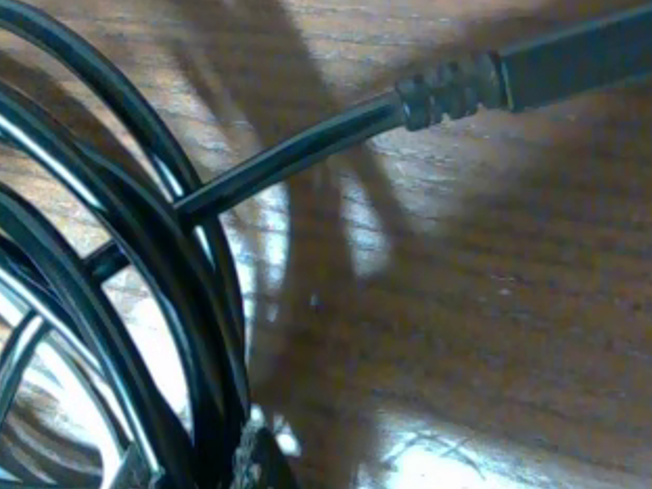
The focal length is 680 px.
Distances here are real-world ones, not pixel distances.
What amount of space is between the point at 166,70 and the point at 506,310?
6.2 centimetres

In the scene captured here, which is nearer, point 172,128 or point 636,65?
point 636,65

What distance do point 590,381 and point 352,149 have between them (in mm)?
44

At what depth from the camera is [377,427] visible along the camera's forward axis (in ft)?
0.351

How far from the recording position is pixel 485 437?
103 millimetres

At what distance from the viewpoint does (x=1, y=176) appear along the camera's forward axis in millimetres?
117

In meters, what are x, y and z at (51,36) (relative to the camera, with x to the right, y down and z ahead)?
(-0.041, -0.031, 0.096)

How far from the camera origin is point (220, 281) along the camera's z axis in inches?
3.74

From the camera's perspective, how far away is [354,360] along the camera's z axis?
10.6 centimetres

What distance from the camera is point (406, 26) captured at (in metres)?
0.097

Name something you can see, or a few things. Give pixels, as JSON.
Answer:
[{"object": "thin black cord", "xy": [195, 306]}]

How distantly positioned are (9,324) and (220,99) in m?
0.061

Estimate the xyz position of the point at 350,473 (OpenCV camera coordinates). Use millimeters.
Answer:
(3, 36, 109)

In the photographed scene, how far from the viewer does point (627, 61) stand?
0.287 feet

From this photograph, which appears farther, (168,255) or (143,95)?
(143,95)

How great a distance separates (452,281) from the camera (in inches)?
3.96

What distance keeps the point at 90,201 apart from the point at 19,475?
0.232 feet
